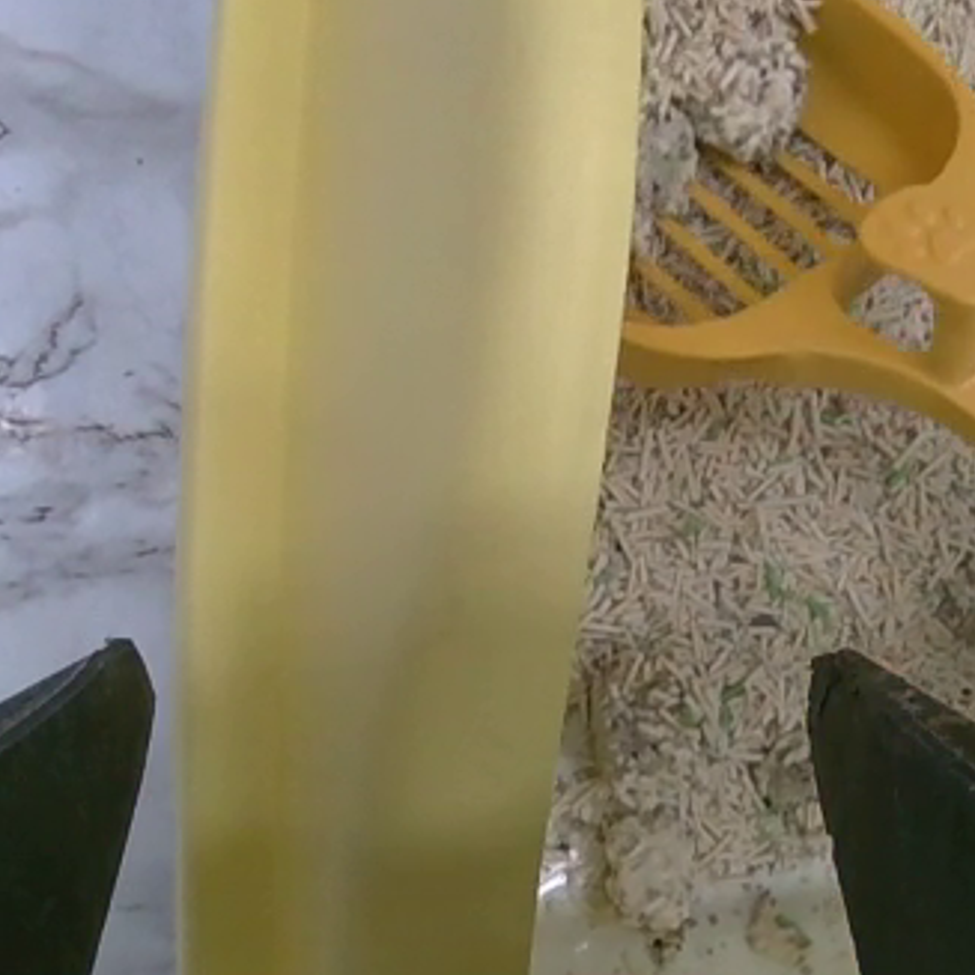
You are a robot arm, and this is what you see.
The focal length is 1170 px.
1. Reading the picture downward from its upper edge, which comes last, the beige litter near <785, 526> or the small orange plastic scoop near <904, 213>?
The beige litter.
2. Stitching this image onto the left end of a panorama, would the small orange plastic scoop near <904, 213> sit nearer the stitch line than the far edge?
Yes.
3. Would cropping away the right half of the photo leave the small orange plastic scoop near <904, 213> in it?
No.
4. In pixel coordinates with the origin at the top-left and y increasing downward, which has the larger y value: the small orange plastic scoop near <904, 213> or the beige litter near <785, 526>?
The beige litter.
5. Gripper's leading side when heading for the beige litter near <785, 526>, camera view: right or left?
Right.
